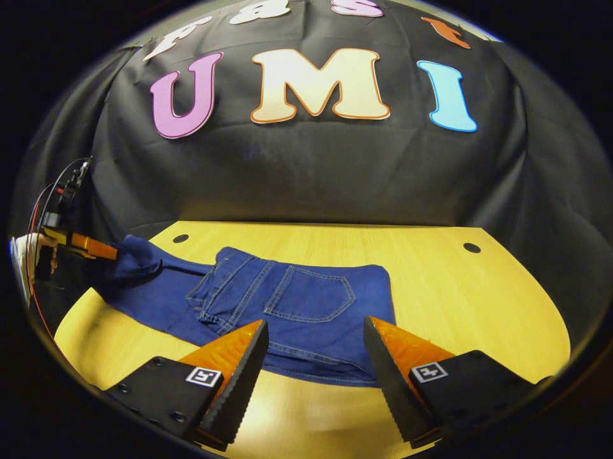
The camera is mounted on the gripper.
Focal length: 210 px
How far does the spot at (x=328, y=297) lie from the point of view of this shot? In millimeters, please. 293 mm
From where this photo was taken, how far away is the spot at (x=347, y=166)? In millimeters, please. 507 mm
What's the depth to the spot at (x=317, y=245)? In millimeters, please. 508 mm
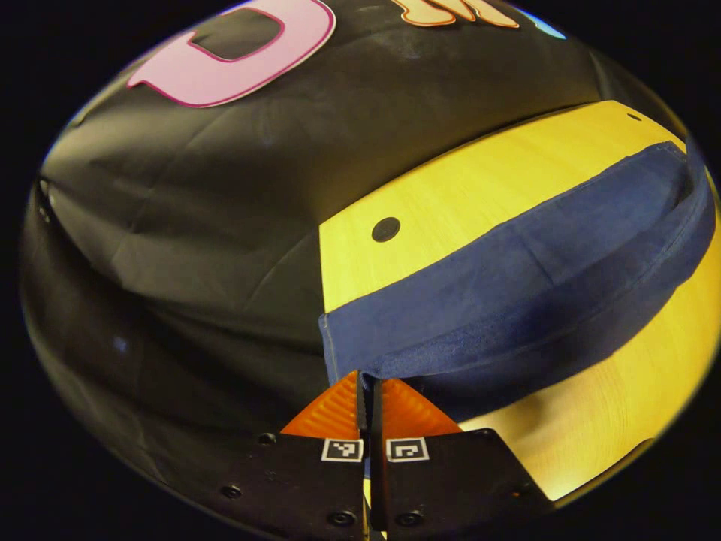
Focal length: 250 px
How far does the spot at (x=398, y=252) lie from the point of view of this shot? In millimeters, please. 600 mm
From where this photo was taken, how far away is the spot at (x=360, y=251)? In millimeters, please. 674 mm
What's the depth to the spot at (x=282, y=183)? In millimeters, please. 552 mm
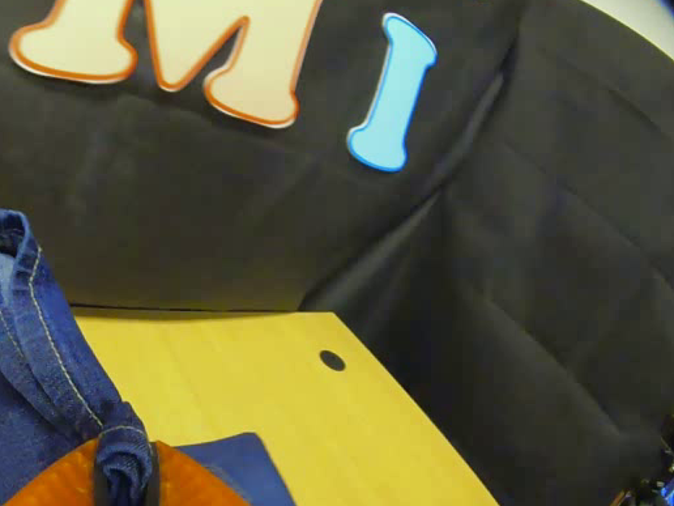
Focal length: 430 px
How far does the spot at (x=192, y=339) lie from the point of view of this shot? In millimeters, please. 559 mm
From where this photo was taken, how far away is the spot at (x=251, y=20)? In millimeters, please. 381 mm
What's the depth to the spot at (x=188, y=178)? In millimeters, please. 454 mm
